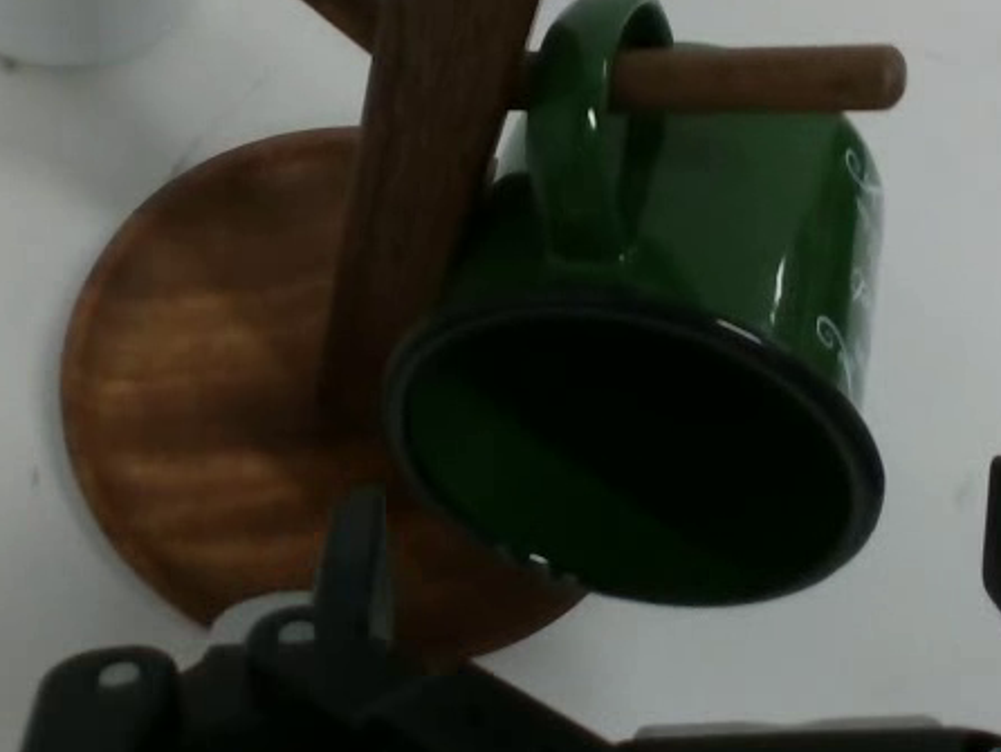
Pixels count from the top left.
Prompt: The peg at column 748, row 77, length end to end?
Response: 4.3cm.

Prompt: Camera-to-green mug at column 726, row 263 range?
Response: 22.1cm, roughly.

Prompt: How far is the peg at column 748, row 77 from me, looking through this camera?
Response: Maybe 20.2cm.

